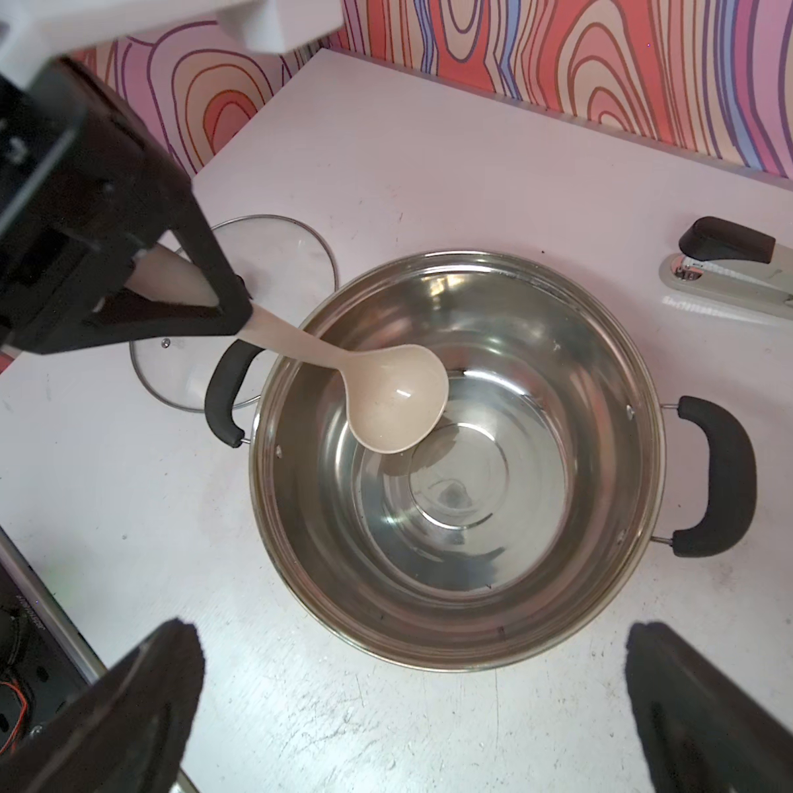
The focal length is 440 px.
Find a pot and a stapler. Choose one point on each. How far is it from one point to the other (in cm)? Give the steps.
Pot: at (453, 552), depth ≈ 36.5 cm
Stapler: at (731, 265), depth ≈ 38.5 cm
Gap in the image plane ≈ 33.1 cm
Depth gap = 38.5 − 36.5 = 2.0 cm
Straight-line distance = √(gap in the image plane² + depth gap²) = √(33.1² + 2.0²) = 33.2 cm
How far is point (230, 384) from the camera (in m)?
0.32
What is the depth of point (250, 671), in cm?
35.8
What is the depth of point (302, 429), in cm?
35.2
